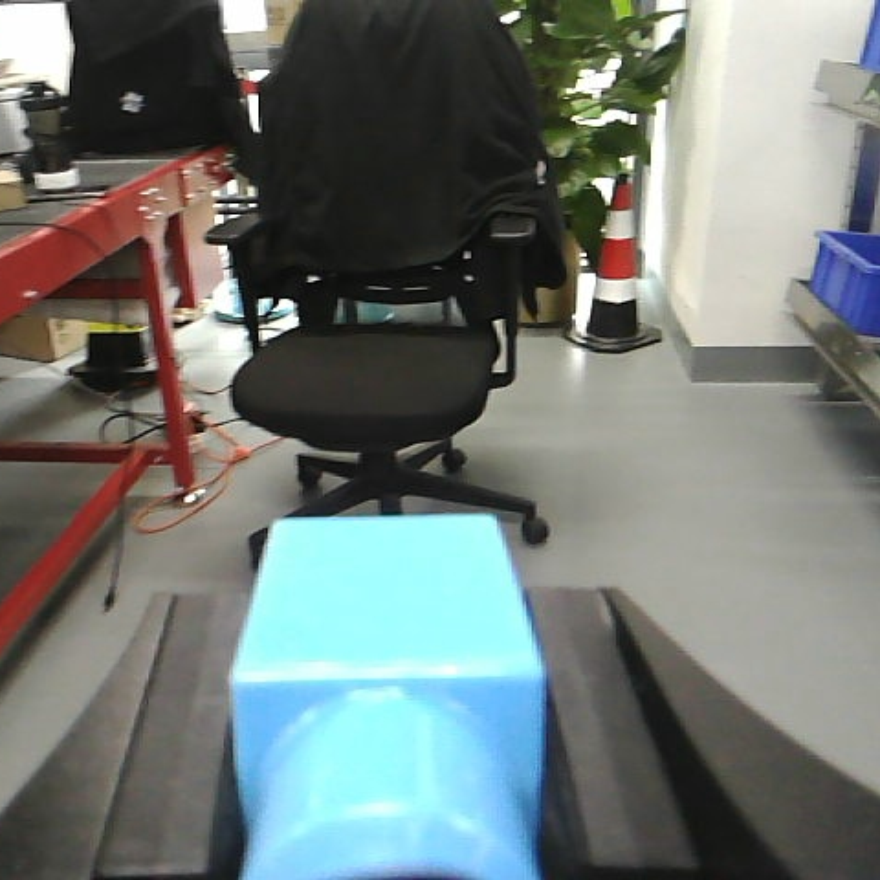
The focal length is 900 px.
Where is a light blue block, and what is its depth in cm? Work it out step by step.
Position in the image: (387, 670)
Endpoints: (231, 696), (547, 696)
Span in pixels = 547 - 231 = 316 px
Actual span ≈ 3.0 cm
Distance from the camera = focal length · actual span / span in pixels = 900 · 3.0 / 316 = 8.5 cm
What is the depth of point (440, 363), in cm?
175.2
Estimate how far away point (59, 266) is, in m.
1.606
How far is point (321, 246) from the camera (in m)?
1.916
